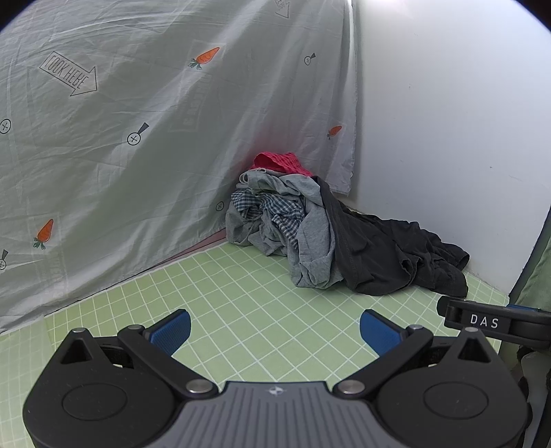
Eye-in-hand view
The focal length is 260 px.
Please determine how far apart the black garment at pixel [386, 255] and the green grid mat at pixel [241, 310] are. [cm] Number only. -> 35.4
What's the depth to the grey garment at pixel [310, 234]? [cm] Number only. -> 50.4
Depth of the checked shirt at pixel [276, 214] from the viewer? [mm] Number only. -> 550
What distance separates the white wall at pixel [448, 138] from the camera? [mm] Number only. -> 514
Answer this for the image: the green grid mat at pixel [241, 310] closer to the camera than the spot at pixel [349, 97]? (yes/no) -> yes
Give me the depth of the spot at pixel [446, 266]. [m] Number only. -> 0.527
